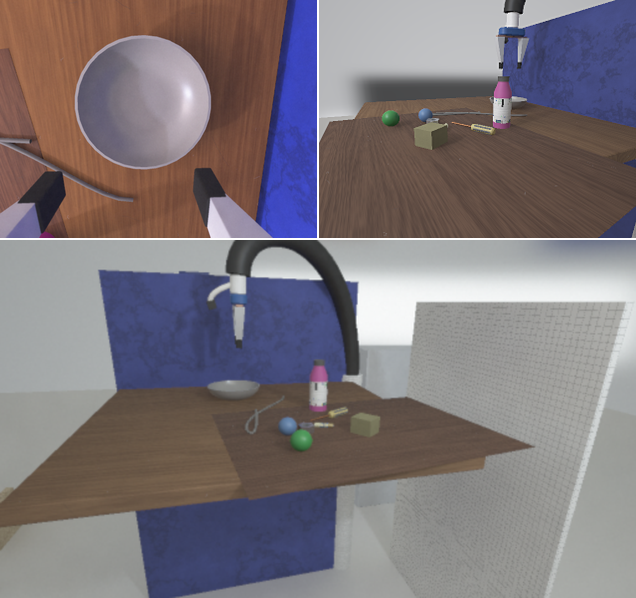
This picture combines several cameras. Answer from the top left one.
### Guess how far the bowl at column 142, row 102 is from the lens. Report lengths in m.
Roughly 0.252 metres.

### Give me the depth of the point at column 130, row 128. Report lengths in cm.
It's roughly 26.0 centimetres from the lens.

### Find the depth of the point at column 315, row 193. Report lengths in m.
Around 0.227 metres.

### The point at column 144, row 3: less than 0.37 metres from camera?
Yes

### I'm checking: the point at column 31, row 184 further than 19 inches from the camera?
No

